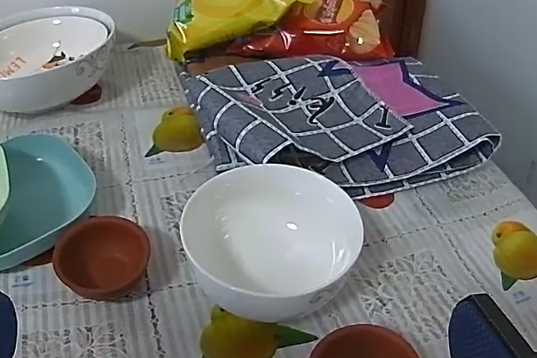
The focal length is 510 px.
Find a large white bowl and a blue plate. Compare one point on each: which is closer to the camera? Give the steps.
Large white bowl: at (271, 237), depth: about 38.7 cm
Blue plate: at (50, 177), depth: about 45.1 cm
Depths: 38.7 < 45.1
Closer to the camera: large white bowl
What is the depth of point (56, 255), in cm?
34.8
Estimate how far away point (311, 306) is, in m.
0.308
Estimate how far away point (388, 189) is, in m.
0.436
